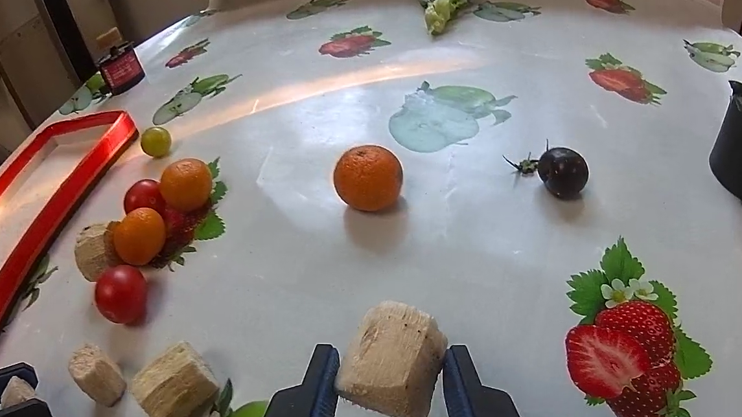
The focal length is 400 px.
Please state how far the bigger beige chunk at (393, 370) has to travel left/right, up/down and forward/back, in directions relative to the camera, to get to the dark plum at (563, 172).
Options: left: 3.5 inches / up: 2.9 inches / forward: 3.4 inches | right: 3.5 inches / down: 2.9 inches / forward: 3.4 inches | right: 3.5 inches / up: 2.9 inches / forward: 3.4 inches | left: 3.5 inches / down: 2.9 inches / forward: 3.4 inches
right: 3.5 inches / up: 2.9 inches / forward: 3.4 inches
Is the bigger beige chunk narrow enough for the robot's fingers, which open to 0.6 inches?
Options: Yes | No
No
